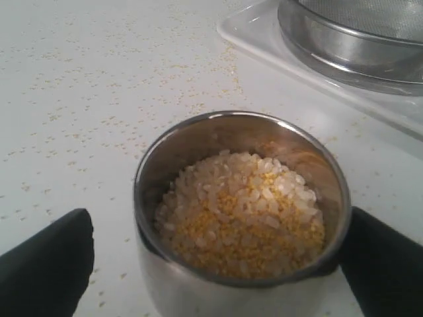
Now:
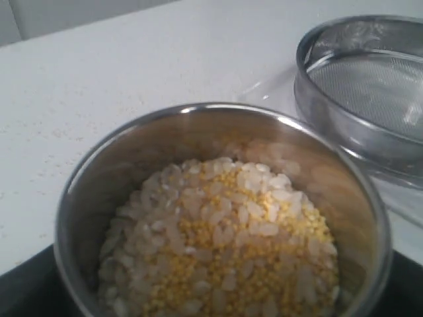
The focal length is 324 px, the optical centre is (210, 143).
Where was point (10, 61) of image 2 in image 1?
out of view
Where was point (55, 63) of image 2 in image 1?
out of view
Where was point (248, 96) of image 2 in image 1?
[234, 21]
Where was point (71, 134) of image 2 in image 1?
[61, 57]
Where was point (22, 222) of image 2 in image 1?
[17, 126]
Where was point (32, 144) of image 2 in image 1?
[25, 65]
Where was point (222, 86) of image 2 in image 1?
[210, 14]
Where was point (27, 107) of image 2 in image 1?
[21, 35]
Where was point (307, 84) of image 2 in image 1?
out of view
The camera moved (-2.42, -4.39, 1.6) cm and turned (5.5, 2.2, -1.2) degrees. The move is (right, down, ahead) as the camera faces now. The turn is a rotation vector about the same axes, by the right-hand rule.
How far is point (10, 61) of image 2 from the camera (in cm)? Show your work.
In image 1: out of view, so can't triangulate
Depth ≈ 36.7 cm
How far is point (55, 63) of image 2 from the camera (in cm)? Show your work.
In image 1: out of view, so can't triangulate
Depth ≈ 36.7 cm
